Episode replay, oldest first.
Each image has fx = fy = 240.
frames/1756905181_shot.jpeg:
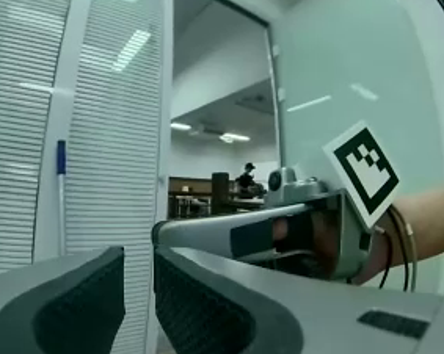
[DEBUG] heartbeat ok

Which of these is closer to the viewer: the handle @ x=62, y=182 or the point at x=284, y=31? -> The handle @ x=62, y=182.
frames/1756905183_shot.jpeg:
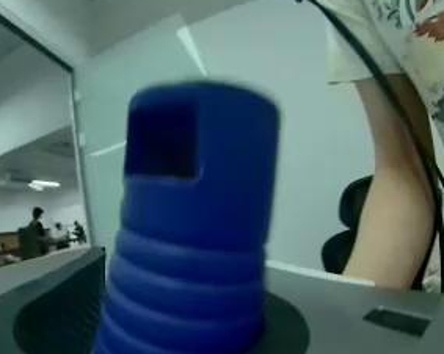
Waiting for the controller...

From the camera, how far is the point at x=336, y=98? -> 1.572 m.
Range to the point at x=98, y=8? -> 2.126 m.
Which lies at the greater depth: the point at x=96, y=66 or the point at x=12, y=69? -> The point at x=12, y=69.
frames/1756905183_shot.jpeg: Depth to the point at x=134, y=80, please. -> 1.502 m.
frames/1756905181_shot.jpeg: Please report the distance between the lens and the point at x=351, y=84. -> 1.510 m.
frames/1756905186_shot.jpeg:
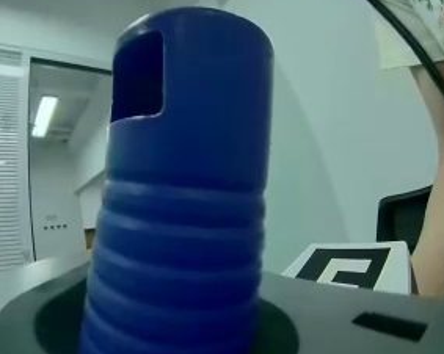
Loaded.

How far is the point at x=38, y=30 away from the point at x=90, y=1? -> 0.904 m.
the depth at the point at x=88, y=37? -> 1.655 m.
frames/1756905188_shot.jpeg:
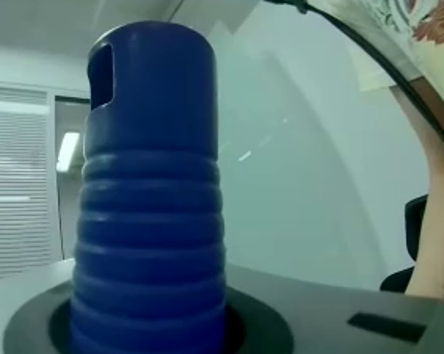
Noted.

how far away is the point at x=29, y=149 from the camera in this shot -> 1.115 m.
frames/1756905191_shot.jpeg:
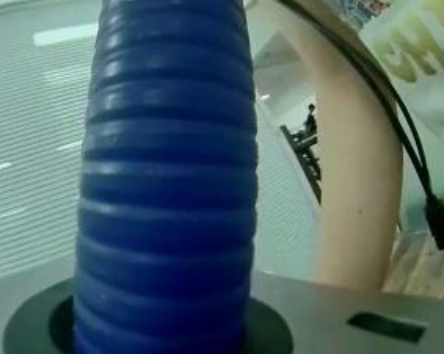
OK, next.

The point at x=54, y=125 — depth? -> 0.811 m.
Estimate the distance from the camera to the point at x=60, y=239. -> 0.753 m.
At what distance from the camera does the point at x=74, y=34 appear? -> 0.935 m.
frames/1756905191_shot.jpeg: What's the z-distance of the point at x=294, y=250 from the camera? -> 1.353 m.
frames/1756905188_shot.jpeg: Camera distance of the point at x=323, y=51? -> 1.322 m.
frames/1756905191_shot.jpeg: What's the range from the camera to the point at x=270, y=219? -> 1.302 m.
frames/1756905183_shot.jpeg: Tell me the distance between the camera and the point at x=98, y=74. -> 1.501 m.
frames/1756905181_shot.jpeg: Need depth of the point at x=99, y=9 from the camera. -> 0.838 m.
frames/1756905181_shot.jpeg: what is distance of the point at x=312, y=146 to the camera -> 1.706 m.
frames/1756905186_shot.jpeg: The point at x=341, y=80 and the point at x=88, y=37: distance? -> 2.016 m.
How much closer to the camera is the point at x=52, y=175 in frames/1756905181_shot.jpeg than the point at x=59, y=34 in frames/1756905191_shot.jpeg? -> 0.148 m.
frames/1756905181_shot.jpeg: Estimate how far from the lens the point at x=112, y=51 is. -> 0.898 m.
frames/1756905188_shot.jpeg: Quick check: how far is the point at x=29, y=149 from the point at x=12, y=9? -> 1.597 m.
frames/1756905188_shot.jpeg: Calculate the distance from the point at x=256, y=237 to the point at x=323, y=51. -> 1.180 m.
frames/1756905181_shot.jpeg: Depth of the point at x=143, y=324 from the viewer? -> 1.069 m.
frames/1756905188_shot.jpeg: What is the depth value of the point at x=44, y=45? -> 1.411 m.
